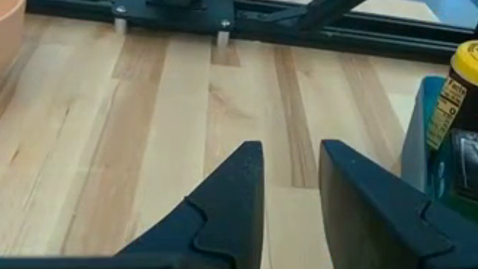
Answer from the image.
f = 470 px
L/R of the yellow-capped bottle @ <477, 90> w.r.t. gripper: right
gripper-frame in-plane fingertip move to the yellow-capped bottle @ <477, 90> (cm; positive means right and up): [13.9, -5.9]
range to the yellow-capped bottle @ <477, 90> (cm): 31.6
